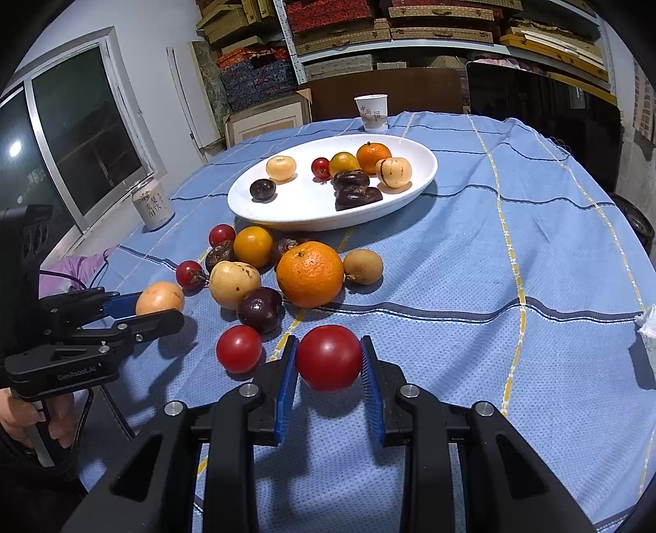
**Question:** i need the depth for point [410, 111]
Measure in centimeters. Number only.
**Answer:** 105.4

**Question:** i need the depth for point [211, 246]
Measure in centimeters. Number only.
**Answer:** 25.5

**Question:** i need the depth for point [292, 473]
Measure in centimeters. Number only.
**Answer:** 10.2

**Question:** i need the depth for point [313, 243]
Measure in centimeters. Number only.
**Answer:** 17.2

